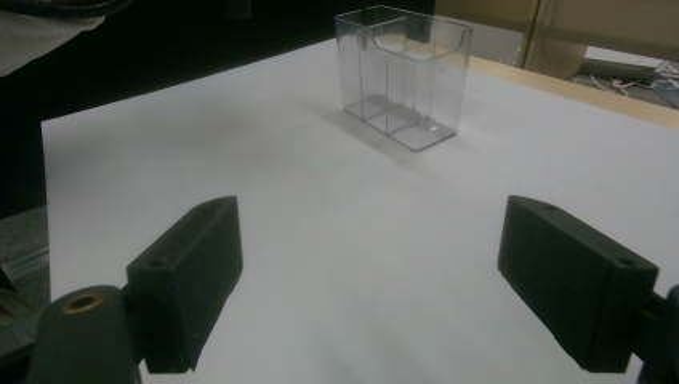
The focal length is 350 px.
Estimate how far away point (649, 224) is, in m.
0.242
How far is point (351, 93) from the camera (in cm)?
37.9
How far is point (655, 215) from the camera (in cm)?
24.8
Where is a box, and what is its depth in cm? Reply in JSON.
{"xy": [404, 76], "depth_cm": 29.5}
